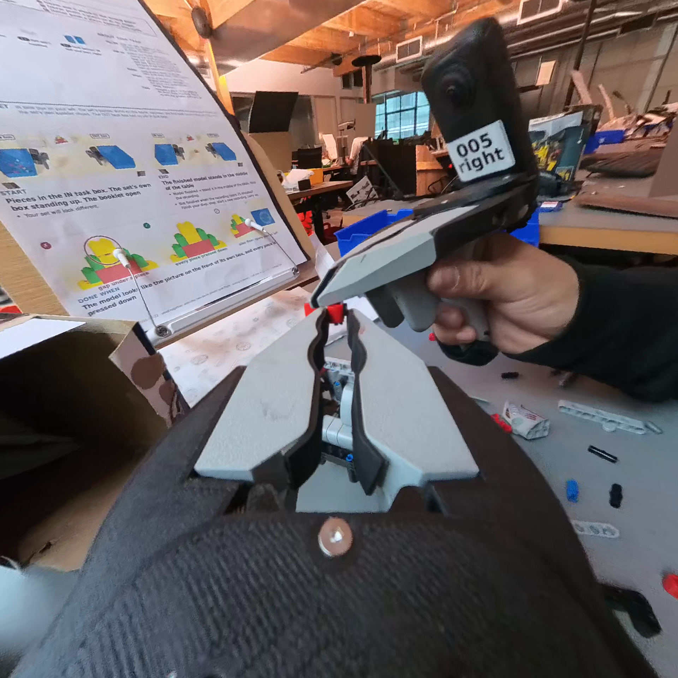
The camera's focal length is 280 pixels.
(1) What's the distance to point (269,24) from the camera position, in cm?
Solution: 443.1
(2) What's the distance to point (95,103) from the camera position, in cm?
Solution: 30.5
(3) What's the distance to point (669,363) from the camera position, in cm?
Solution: 19.9
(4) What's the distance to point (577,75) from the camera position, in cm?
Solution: 216.3
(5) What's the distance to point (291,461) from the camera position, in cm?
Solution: 6.8
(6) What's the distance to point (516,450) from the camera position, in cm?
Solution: 6.8
